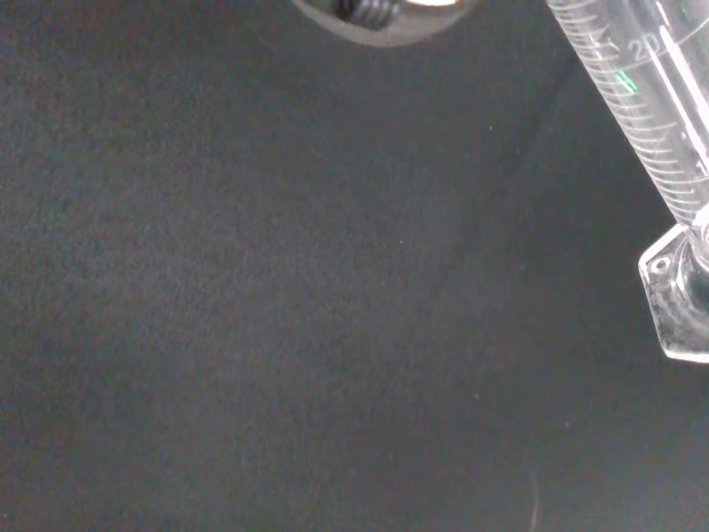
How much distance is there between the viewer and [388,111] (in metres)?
0.284

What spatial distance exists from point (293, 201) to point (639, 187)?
184 mm

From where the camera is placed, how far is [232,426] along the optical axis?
0.314 m

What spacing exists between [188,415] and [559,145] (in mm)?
212

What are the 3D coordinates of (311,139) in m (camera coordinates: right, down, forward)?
(-0.019, -0.052, 0.276)

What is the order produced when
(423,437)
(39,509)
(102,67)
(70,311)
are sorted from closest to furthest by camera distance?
(102,67) → (70,311) → (39,509) → (423,437)

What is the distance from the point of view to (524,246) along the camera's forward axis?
33.7cm

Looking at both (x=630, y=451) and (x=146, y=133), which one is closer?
(x=146, y=133)

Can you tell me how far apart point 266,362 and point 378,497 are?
11.1 centimetres

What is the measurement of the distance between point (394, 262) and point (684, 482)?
0.961ft

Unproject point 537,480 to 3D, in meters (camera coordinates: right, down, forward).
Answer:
(0.108, 0.128, 0.407)

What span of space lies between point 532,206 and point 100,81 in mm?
200

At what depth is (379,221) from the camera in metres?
0.302

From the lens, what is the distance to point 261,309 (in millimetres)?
297

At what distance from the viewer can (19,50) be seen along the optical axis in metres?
0.228

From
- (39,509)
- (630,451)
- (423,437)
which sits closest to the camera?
(39,509)

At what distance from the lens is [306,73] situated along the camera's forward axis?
0.266 m

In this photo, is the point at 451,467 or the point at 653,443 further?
the point at 653,443

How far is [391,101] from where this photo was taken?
28.3 centimetres

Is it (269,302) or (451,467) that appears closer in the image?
(269,302)

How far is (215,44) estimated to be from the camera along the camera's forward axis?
0.250m

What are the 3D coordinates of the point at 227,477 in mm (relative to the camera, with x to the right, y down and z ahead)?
(-62, 100, 324)

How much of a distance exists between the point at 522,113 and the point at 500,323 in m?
0.107
